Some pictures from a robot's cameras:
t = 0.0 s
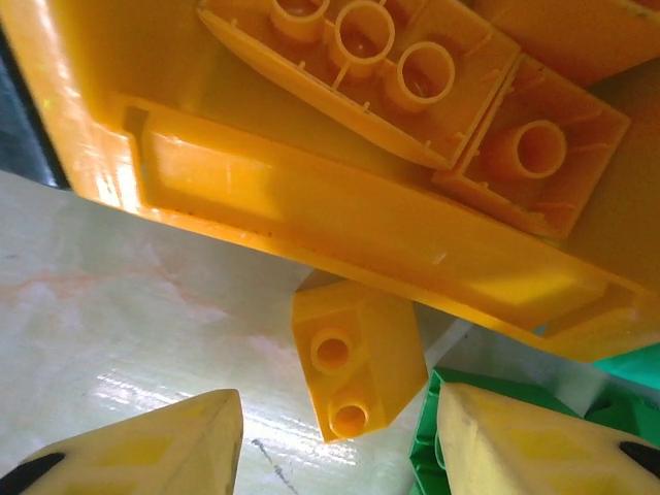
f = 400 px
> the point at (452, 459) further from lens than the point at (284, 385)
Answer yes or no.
no
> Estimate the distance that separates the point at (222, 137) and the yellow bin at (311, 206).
Somewhere around 0.8 in.
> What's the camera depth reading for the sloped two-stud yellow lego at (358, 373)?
Its depth is about 3.6 in.
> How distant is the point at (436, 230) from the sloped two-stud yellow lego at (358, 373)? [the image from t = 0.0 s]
approx 1.5 in
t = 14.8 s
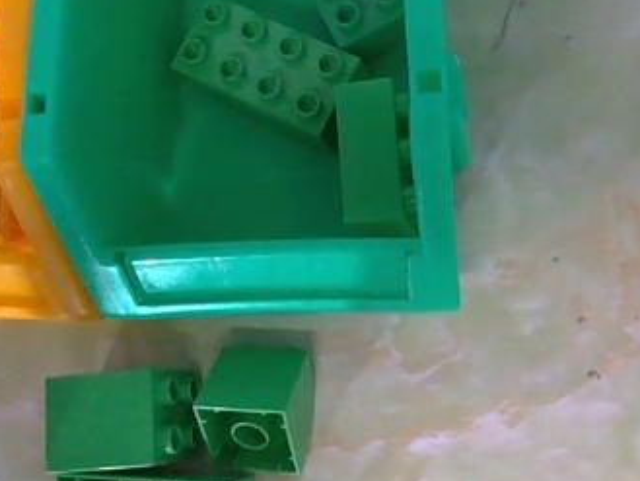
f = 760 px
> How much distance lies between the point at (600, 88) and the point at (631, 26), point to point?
My estimate is 1.0 in.
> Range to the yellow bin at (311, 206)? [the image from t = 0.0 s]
Its depth is about 2.9 in.
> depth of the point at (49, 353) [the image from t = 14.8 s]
12.0 in, roughly.
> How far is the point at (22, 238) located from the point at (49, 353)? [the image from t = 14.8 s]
They're about 1.9 in apart.
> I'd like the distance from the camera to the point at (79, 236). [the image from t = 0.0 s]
Depth: 4.4 in.
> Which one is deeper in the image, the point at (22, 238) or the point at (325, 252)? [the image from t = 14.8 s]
The point at (22, 238) is more distant.
